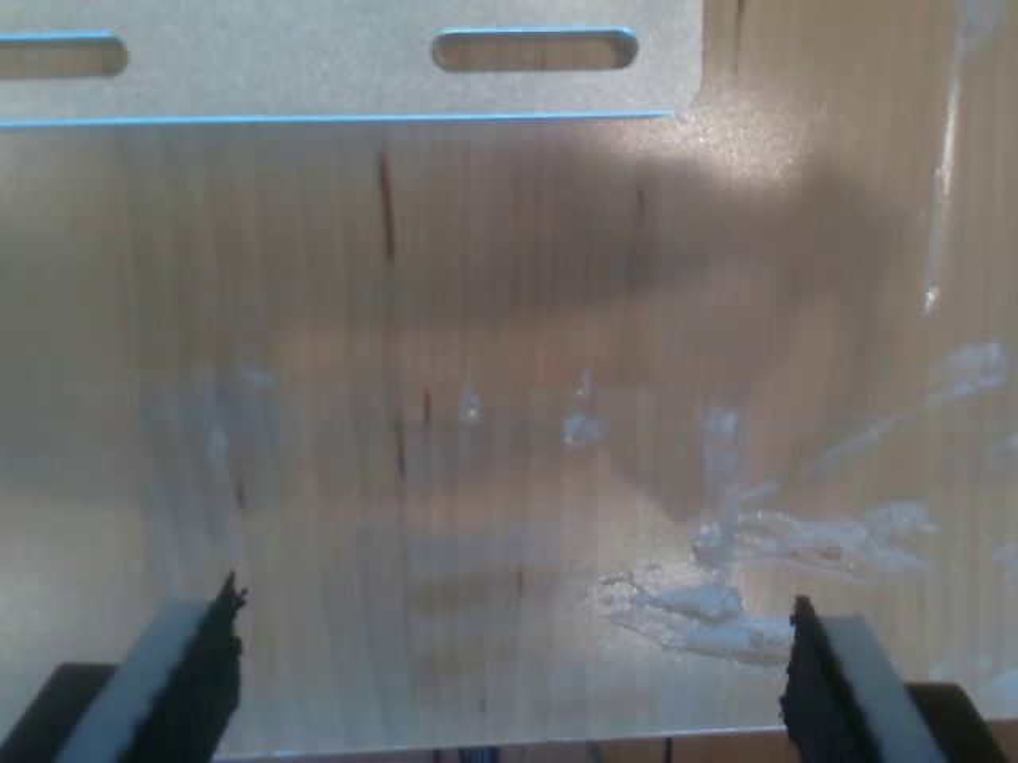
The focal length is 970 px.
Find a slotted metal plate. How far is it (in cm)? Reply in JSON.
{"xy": [207, 59], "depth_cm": 14.0}
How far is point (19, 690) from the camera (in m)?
0.164
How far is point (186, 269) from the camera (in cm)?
15.0
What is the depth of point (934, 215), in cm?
15.9
